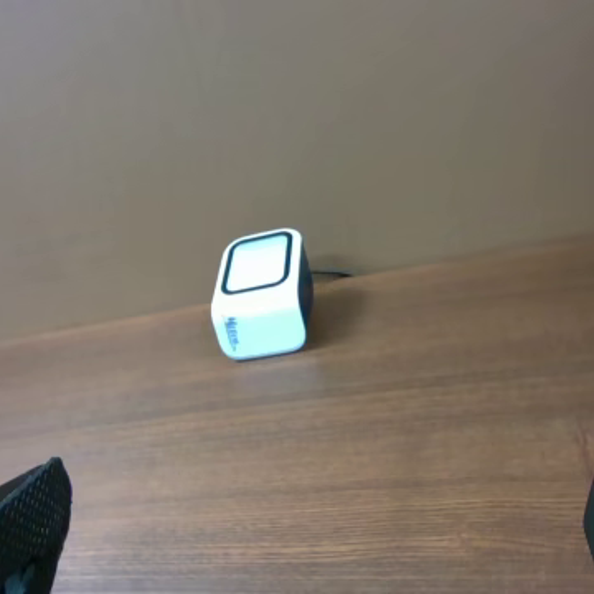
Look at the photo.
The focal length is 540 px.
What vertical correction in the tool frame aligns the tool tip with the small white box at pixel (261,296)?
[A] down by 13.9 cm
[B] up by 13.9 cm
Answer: A
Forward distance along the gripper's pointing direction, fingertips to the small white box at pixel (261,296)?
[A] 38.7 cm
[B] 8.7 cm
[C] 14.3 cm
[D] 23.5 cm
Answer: A
